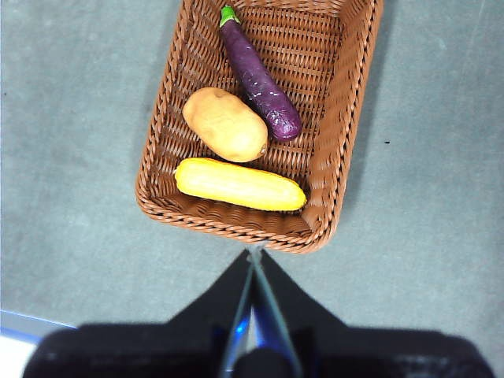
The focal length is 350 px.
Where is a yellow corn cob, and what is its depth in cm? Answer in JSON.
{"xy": [240, 185], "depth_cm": 33.9}
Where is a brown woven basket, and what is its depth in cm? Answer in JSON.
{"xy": [340, 118], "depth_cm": 33.4}
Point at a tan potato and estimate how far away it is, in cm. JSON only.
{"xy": [226, 123], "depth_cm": 32.5}
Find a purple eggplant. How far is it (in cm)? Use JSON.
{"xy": [259, 76], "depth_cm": 34.8}
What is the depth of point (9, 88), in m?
0.44
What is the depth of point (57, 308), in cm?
39.6
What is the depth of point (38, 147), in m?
0.42
